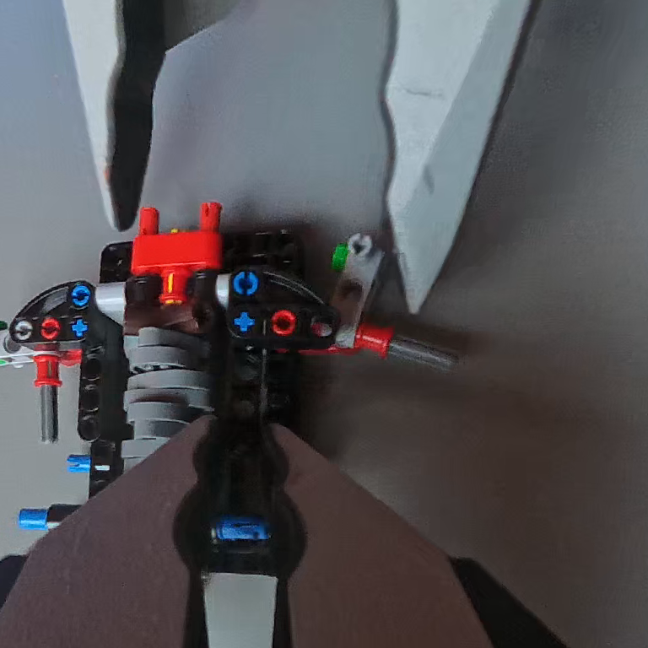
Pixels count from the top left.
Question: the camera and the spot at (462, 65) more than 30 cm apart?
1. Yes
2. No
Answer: 2.

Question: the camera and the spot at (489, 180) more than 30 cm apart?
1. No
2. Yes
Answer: 1.

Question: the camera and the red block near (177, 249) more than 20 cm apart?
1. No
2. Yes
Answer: 1.

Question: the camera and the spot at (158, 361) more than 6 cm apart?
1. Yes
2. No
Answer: 1.

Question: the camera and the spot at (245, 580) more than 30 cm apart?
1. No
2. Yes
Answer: 1.

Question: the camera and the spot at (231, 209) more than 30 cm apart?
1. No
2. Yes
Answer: 1.

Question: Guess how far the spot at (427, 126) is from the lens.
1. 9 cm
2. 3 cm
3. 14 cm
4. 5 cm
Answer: 3.

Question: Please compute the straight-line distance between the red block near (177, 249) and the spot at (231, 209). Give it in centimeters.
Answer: 4 cm

